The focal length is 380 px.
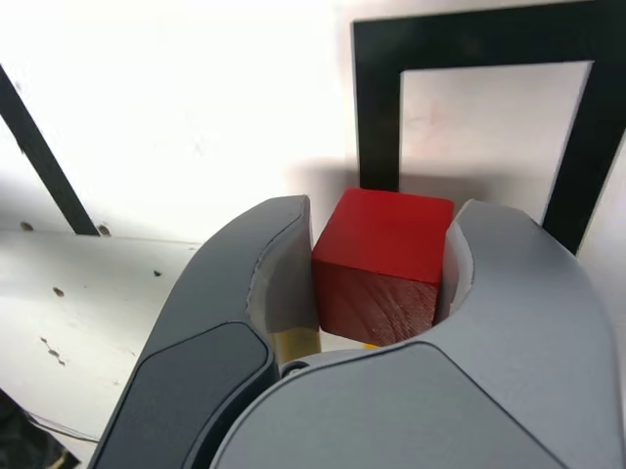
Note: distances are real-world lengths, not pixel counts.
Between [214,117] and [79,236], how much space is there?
0.145 metres

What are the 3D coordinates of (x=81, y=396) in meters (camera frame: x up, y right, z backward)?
(-0.185, -0.262, -0.434)

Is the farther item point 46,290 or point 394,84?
point 46,290

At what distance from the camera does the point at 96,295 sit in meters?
0.291

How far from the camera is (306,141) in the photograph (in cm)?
16.9

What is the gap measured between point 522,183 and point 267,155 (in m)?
0.111

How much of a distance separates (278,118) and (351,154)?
3.6 centimetres

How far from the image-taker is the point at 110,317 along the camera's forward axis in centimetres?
30.6

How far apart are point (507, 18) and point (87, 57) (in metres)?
0.171

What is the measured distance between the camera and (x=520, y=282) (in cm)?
7.5

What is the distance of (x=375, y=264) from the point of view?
0.115 meters

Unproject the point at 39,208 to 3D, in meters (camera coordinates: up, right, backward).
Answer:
(0.017, -0.174, -0.243)

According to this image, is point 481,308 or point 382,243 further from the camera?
point 382,243

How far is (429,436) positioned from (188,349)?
4.5cm

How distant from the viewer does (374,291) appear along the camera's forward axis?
11.6 centimetres

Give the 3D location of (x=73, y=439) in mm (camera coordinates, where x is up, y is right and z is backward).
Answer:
(-294, -340, -545)

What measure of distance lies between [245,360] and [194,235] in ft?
0.544

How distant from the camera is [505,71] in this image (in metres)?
0.133

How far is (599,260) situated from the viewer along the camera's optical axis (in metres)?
0.170

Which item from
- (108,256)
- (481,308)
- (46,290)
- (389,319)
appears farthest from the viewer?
(46,290)

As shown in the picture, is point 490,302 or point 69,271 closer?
point 490,302

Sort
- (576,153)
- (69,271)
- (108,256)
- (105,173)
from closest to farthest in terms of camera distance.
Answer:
(576,153) → (105,173) → (108,256) → (69,271)

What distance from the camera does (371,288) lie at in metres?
0.116
